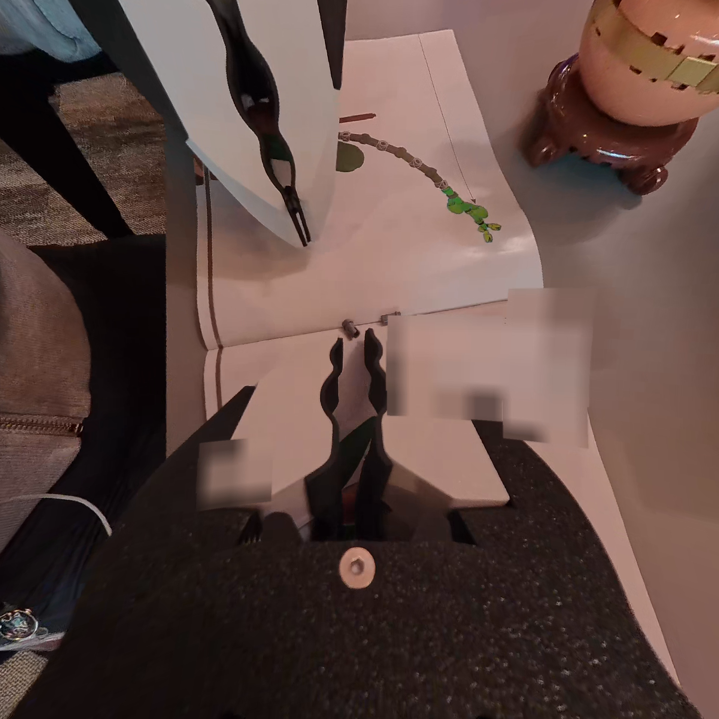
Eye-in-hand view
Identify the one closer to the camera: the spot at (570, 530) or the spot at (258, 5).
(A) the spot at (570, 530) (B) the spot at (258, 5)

(A)

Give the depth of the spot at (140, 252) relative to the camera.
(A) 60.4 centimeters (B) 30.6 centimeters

(B)

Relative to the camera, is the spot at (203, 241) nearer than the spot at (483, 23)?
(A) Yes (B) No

(A)

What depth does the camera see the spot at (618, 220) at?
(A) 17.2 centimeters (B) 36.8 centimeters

(A)

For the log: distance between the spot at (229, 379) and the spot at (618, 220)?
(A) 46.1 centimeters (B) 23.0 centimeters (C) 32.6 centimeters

(B)

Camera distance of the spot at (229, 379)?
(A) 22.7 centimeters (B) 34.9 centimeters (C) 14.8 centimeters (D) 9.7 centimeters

(C)

